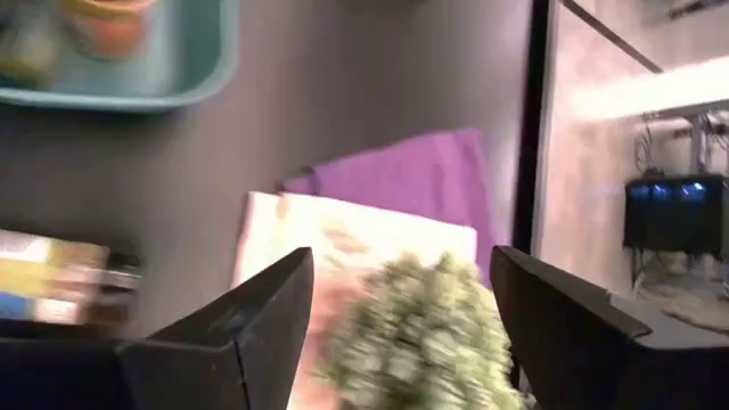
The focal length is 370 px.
the green plant near 423,330 lateral side relative to the gripper: right
tool-frame up/down offset to the green plant near 423,330 (metres; positive means up): -0.101
fingers to the green plant near 423,330 forward along the gripper's axis (metres): 0.094
